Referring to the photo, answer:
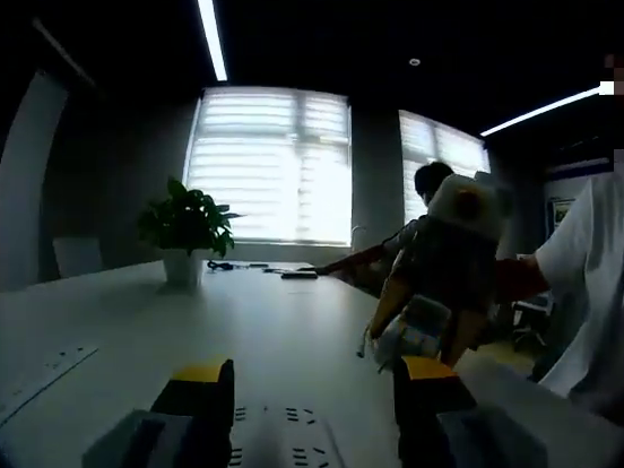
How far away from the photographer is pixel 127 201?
1.955 meters

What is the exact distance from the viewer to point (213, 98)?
2.234 m

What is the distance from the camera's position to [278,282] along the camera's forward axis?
3.005ft

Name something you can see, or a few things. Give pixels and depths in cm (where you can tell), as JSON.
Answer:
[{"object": "white desk", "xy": [105, 328]}, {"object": "charger", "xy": [413, 329], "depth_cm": 11.7}, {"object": "white power strip", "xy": [275, 462]}, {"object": "potted plant", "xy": [184, 231], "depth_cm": 69.8}, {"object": "white shirt", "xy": [603, 293]}]

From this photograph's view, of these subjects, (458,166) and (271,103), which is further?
(458,166)

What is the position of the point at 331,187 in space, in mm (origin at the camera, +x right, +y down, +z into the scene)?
(206, -489, 2463)

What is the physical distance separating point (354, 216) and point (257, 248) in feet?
3.395

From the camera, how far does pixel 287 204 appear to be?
237.6 cm

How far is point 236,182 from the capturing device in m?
2.285

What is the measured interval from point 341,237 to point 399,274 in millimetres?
2326

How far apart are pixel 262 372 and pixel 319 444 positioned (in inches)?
6.12

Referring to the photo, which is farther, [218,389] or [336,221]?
[336,221]

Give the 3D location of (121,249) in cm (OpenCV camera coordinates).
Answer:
(-199.8, 12.1, 192.7)

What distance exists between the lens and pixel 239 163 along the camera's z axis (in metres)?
2.291

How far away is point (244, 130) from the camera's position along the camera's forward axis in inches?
90.55

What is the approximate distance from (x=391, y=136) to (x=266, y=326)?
2.749 metres

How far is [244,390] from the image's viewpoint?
20.4cm
